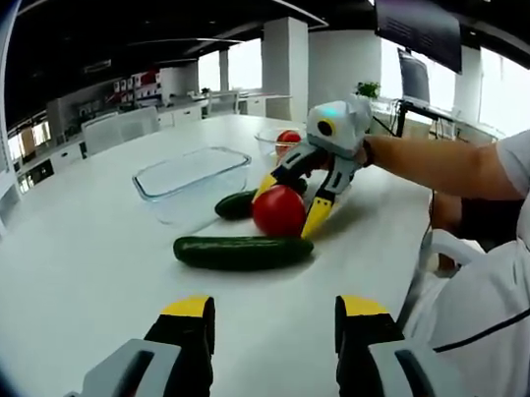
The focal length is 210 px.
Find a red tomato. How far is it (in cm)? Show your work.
Pixel: (279, 214)
Edge pixels: (253, 210), (305, 210)
Size in the image = 305 - 253 = 52 px
Physical size ≈ 6.3 cm
Distance from the camera = focal length · physical size / size in the image = 210 · 6.3 / 52 = 25.4 cm
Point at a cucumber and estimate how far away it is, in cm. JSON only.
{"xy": [231, 254], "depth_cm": 20.9}
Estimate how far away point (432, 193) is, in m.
0.365
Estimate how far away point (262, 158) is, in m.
0.512
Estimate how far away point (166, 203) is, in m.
0.260
